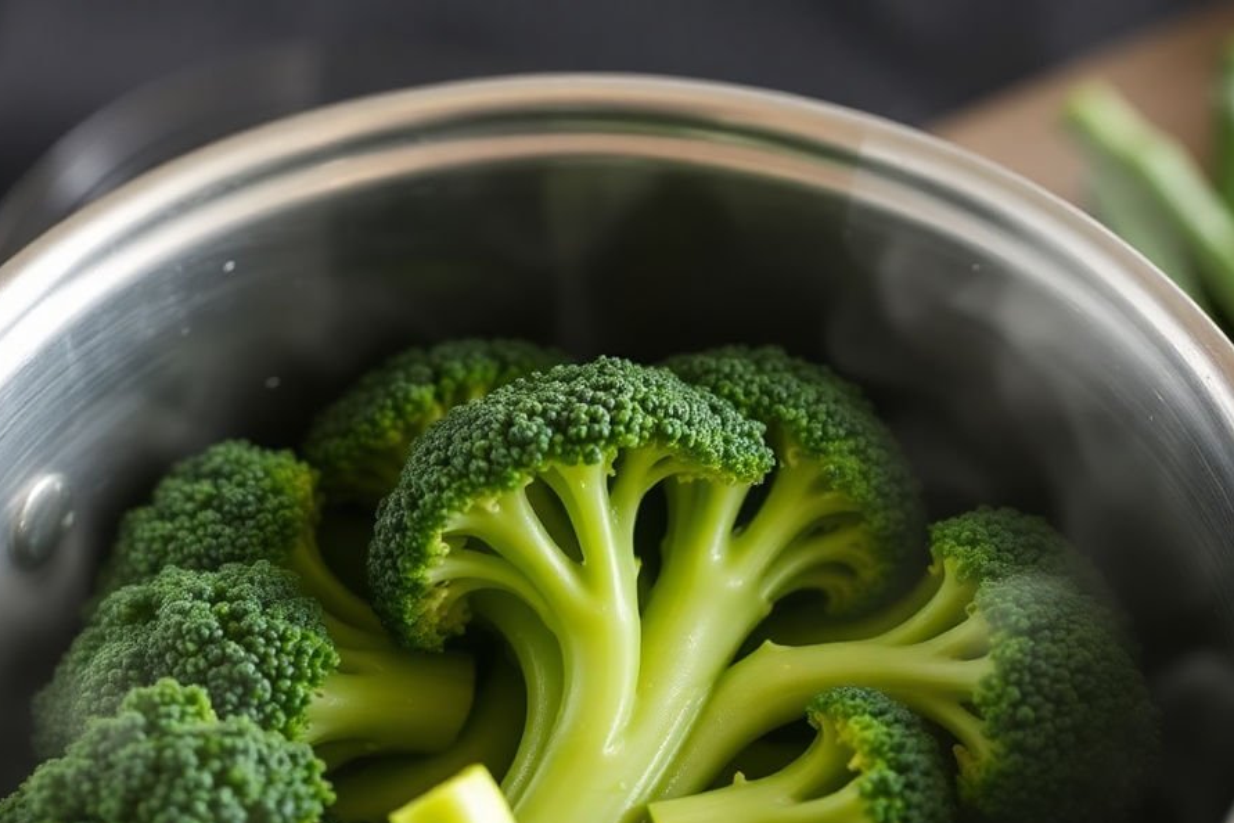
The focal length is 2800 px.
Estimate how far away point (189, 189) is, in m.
0.46
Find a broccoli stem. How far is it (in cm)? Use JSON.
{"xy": [626, 654], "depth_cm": 43.3}
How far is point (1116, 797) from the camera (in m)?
0.43
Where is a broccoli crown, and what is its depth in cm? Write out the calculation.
Pixel: (532, 452)
Opposite edges: (370, 553), (704, 391)
Apparent size = √((704 − 370)² + (553 − 391)²) = 371 px
True size ≈ 5.7 cm
Distance from the camera = focal length × true size / apparent size = 2800 × 5.7 / 371 = 43.0 cm
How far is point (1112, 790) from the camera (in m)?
0.43
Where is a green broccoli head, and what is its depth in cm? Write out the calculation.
Pixel: (982, 686)
Opposite edges: (730, 676), (1148, 696)
Apparent size = √((1148 − 730)² + (696 − 676)²) = 418 px
True size ≈ 6.5 cm
Distance from the camera = focal length × true size / apparent size = 2800 × 6.5 / 418 = 43.5 cm
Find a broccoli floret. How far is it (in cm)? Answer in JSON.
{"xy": [592, 575], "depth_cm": 43.6}
